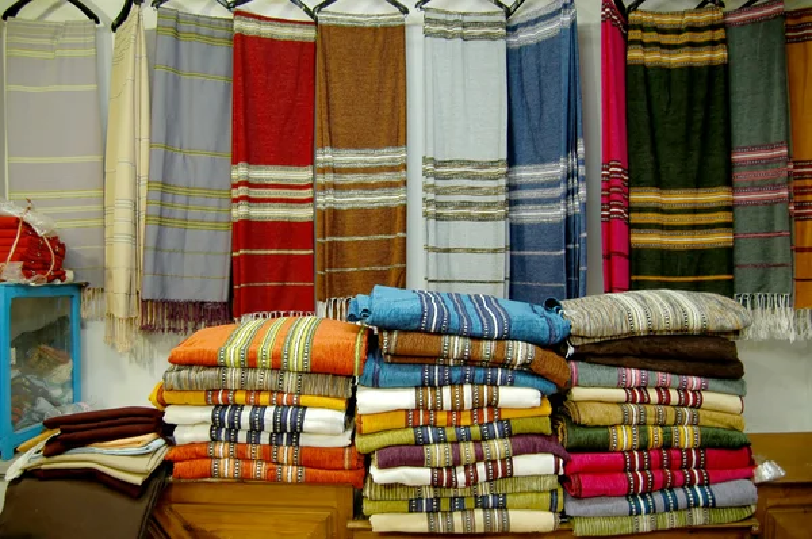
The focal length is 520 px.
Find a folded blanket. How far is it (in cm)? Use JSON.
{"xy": [459, 316], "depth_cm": 124.8}
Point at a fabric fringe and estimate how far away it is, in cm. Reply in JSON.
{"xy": [182, 316], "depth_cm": 197.0}
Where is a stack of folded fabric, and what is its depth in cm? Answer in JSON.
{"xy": [460, 413], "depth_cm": 127.5}
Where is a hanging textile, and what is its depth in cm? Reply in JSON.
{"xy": [126, 184], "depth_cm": 191.8}
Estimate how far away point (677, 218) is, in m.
1.91
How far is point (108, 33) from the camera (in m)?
2.06
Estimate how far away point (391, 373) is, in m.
1.25
